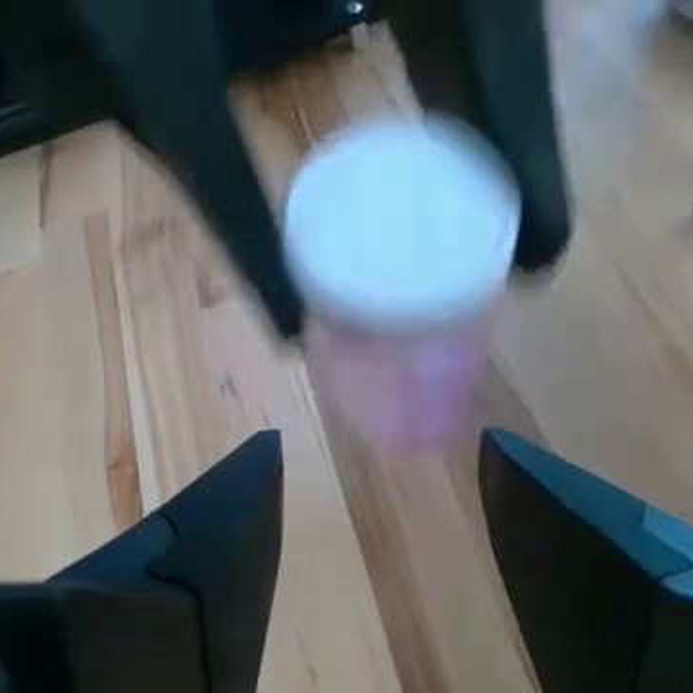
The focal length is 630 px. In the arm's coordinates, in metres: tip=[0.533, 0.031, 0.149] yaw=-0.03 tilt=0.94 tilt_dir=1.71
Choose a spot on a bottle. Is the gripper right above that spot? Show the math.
Bottle: pixel (401, 289)
Where the gripper would land: (446, 608)
Error right in the image ≈ 0.007 m (measured parallel to the ground, though from here the point appears left of the landing spot)
Error up in the image ≈ 0.012 m
Image right, in the arm's axes = (cos(yaw), sin(yaw)) = (cos(-0.03), sin(-0.03)) = (1.000, -0.030)
Image up, in the arm's axes = (-sin(yaw), cos(yaw)) = (0.030, 1.000)
Move = error right × image right + error up × image up = 0.007 × (1.000, -0.030) + 0.012 × (0.030, 1.000) = (0.007, 0.012) m
Goal = tip + move = (0.533, 0.031) + (0.007, 0.012) = (0.540, 0.043) m
Distance to move = √(0.007² + 0.012²) = 0.014 m
Lined up (within 0.02 m)? 0.014 < 0.02, so yes
